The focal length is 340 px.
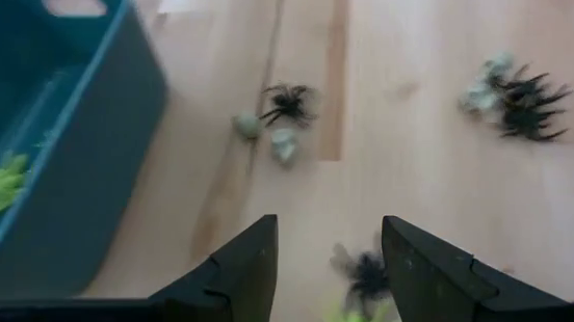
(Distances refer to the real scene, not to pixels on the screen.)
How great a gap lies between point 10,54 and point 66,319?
217mm

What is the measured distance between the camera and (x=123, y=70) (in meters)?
0.146

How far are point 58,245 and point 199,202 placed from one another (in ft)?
0.191

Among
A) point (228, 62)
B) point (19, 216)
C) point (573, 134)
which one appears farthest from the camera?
point (228, 62)

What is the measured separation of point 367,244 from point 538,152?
0.297ft

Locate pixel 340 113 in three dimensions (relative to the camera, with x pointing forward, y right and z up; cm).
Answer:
(17.5, 2.8, 2.5)

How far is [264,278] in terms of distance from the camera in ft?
0.267

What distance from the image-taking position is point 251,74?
0.649ft

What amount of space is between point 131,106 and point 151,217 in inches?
2.08

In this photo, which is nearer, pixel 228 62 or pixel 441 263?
pixel 441 263

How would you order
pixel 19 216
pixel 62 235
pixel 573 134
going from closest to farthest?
pixel 19 216 → pixel 62 235 → pixel 573 134

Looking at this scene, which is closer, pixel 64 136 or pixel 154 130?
pixel 64 136

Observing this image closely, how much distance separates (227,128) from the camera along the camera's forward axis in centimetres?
18.2

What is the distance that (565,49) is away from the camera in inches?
6.83

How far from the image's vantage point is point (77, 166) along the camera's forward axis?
0.415ft

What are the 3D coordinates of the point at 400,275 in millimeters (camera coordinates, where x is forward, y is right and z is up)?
(87, 30, -31)

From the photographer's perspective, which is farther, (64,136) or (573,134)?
(573,134)

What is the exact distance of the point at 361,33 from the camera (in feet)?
0.657

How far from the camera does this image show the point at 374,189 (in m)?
0.153

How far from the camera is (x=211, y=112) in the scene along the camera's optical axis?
189 millimetres

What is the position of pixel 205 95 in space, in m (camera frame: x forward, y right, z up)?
(0.196, -0.046, 0.038)

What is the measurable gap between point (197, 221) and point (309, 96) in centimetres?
8.7
